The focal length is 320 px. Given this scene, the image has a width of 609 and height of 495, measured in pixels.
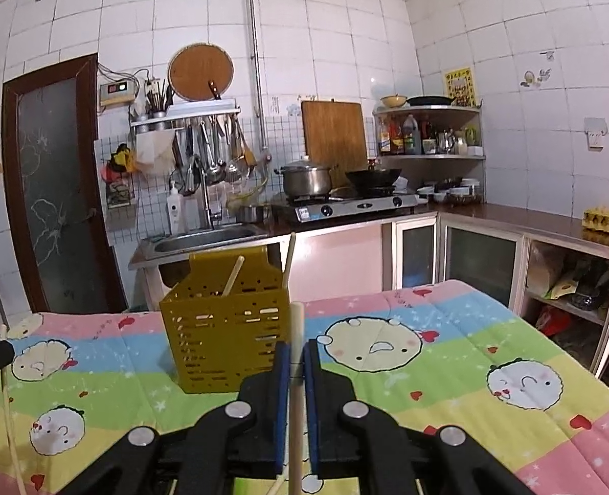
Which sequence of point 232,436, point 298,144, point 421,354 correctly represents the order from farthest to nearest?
point 298,144 > point 421,354 > point 232,436

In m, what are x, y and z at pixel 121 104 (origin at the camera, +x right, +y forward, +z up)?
(-0.993, 1.392, 0.808)

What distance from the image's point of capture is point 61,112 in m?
1.26

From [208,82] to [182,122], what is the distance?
29.6 centimetres

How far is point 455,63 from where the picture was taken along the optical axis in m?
1.81

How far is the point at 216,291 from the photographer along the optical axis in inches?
16.36

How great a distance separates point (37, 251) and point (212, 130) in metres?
1.25

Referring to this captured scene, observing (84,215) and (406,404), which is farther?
(84,215)

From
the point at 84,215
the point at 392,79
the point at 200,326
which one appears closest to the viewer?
the point at 200,326

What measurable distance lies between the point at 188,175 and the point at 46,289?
111.2 centimetres

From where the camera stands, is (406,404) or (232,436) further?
(406,404)

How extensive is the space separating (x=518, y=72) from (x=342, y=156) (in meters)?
1.33

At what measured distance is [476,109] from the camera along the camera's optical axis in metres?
1.74

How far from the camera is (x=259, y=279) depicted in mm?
417

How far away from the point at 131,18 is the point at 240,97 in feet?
2.95

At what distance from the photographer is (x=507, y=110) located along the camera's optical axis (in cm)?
156.7

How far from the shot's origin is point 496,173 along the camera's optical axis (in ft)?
5.82

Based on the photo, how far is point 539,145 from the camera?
1424mm

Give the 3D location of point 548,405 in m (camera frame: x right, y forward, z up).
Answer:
(0.269, 0.232, -0.165)

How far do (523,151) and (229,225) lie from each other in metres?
1.83

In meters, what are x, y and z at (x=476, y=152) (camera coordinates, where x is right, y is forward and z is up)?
(1.139, 1.798, 0.643)

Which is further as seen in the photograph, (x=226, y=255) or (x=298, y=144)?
(x=298, y=144)

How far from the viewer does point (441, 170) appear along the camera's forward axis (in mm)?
2145
